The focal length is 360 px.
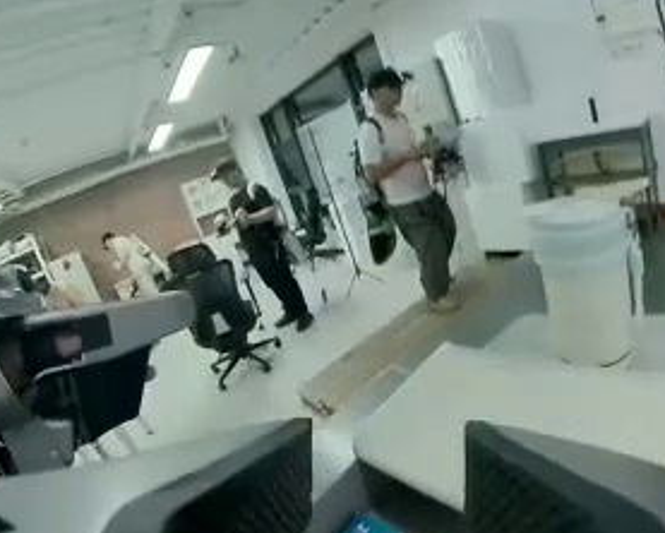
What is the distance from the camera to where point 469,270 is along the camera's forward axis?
2.674 meters

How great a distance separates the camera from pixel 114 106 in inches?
144.13

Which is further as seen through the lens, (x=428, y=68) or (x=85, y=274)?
(x=85, y=274)

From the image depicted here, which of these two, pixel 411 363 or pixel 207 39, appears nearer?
pixel 411 363

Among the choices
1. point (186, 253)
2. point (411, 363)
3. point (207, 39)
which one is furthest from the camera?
point (207, 39)

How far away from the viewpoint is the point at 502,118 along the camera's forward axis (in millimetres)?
2018

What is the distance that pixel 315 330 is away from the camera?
3.067 meters

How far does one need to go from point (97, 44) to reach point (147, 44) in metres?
0.422

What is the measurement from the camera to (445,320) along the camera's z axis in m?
2.130

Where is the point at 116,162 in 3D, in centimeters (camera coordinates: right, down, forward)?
(-318.9, -147.2, 492.3)

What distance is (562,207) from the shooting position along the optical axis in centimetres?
27.6

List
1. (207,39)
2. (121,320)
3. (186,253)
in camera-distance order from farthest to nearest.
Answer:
(207,39), (186,253), (121,320)

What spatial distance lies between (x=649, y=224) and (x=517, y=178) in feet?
2.970

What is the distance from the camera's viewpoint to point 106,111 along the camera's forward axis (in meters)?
3.692

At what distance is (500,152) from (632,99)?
930mm

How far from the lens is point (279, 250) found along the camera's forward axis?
10.388ft

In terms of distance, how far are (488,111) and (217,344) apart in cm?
248.3

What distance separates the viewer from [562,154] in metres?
2.042

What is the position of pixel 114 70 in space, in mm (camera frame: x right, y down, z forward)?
(-2042, -1727, 2877)

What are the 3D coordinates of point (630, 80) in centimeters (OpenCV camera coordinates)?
(178.3, -114.7, 159.4)

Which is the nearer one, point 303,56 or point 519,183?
point 519,183

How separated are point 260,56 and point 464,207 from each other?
10.073 feet

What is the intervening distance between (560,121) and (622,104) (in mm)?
449
